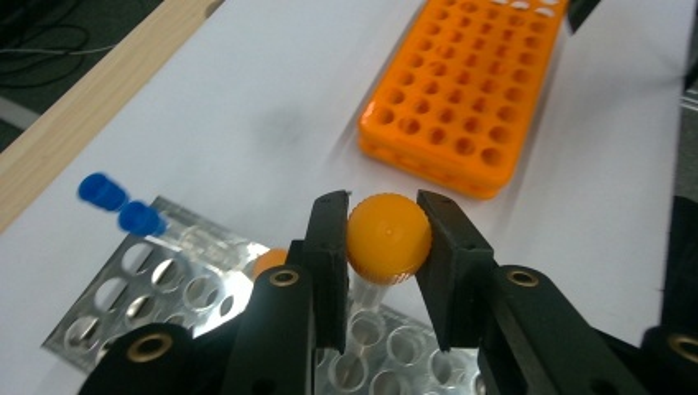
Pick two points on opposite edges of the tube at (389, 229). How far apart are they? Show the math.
Physical size ~ 2.3 cm
Endpoints: (389, 195), (389, 287)
Size in the image = 287 - 195 = 92 px
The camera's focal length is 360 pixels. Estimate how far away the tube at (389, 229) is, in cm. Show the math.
Distance from the camera = focal length * physical size / size in the image = 360 * 2.3 / 92 = 9.0 cm
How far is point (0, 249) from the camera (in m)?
0.30
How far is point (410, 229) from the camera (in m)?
0.09
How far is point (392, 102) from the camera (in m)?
0.30
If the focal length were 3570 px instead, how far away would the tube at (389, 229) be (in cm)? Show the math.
Distance from the camera = focal length * physical size / size in the image = 3570 * 2.3 / 92 = 89.2 cm
